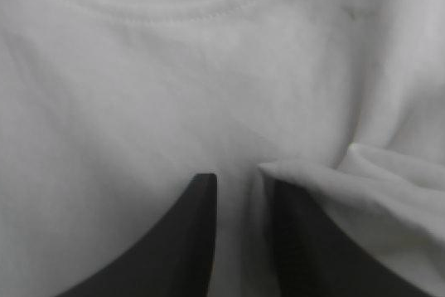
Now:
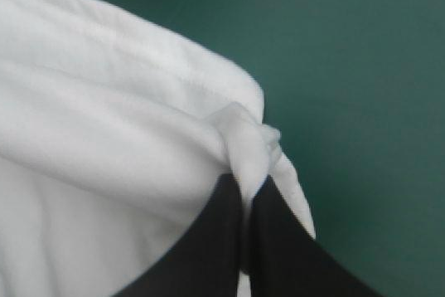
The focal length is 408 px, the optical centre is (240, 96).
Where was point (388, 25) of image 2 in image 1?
out of view
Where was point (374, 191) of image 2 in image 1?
out of view
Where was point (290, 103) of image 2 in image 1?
out of view
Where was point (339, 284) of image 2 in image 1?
on the gripper
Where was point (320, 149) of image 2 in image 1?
out of view
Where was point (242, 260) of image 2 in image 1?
on the gripper
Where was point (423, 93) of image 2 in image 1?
out of view
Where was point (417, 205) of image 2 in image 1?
out of view
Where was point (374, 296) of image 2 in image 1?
on the gripper
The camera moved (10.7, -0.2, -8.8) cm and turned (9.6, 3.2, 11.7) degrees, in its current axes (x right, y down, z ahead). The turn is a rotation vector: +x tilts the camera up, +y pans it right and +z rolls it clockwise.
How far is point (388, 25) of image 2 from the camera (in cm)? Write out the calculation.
Match in image 1: out of view, so can't triangulate
Depth by eye ~ 19.8 cm
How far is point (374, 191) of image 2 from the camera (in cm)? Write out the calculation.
Match in image 1: out of view, so can't triangulate
Depth by eye ~ 19.1 cm
